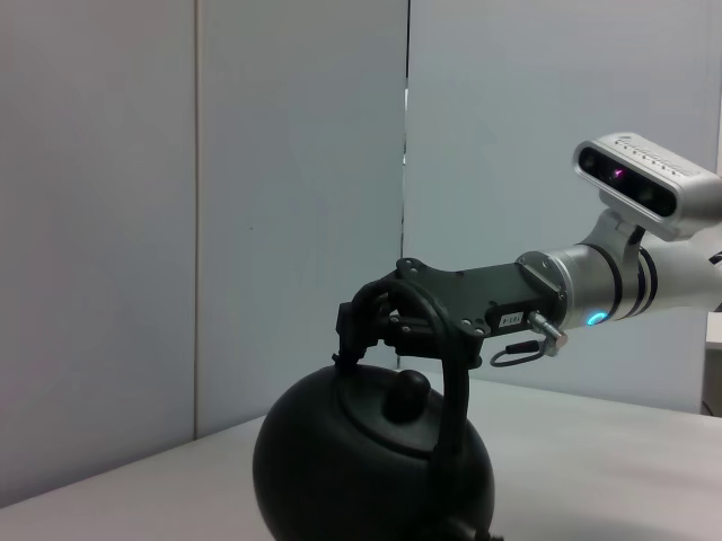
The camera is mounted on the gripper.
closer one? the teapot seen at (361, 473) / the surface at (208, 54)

The teapot seen at (361, 473)

